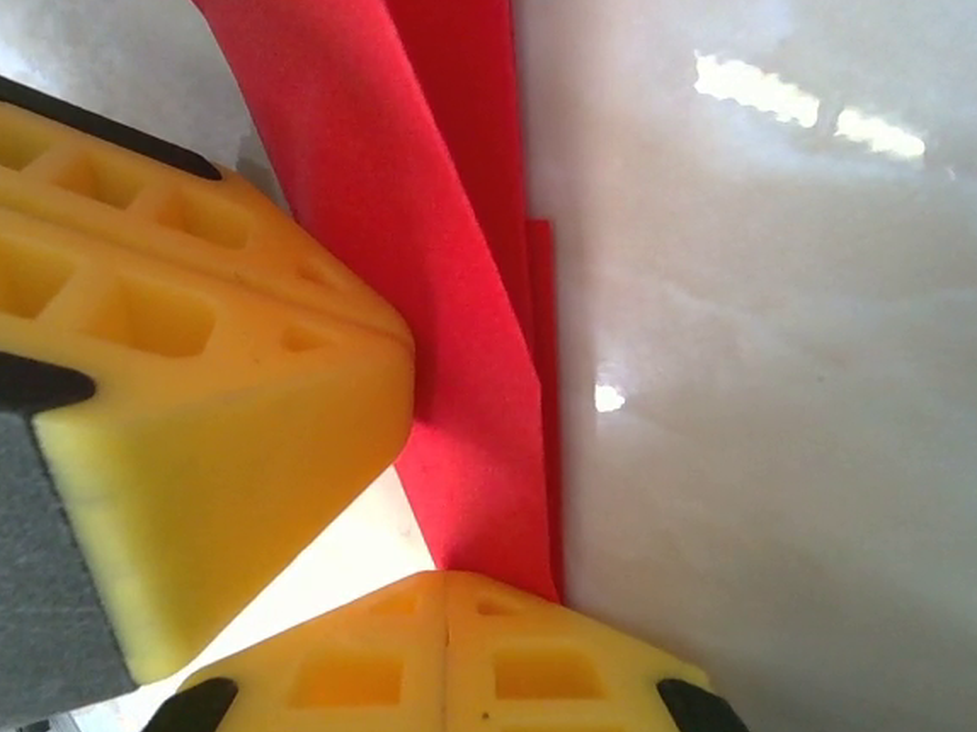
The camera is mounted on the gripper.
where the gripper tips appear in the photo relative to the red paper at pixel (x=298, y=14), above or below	below
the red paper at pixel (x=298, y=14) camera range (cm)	7
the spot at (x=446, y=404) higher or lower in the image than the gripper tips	higher
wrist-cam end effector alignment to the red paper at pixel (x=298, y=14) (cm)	left by 2, up by 7
